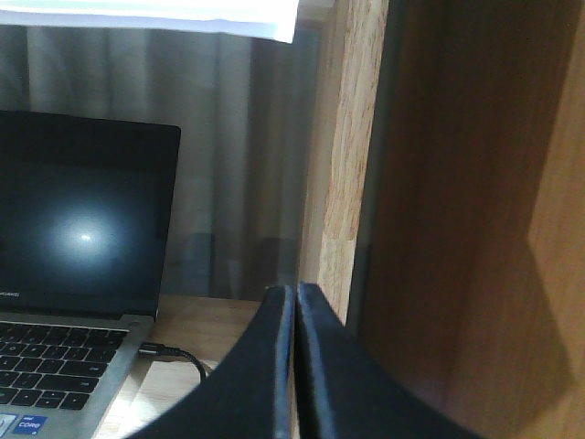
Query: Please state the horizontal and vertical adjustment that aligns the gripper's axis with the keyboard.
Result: Left by 20.2 cm; down by 19.8 cm
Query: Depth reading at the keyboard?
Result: 39.1 cm
